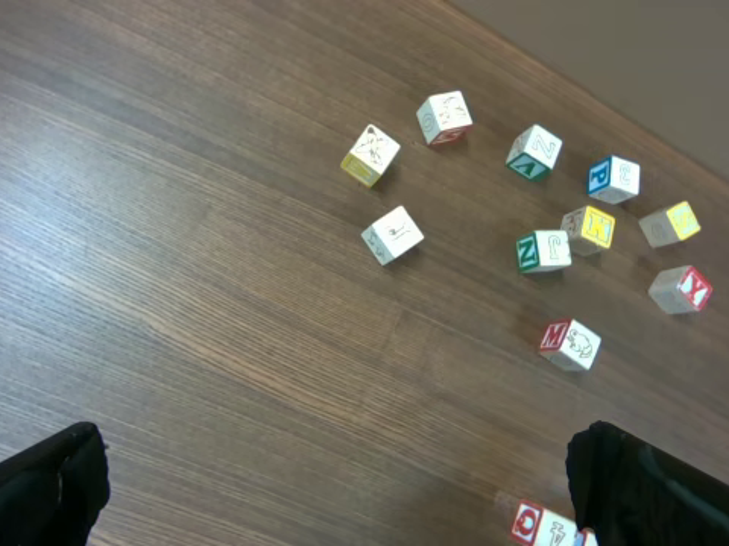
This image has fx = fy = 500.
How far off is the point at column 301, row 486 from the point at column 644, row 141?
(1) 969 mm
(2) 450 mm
(2)
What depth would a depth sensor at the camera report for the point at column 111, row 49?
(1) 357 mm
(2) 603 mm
(1)
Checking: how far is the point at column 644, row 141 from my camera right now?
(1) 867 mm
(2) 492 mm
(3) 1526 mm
(2)
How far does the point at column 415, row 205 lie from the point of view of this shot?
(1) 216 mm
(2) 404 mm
(2)
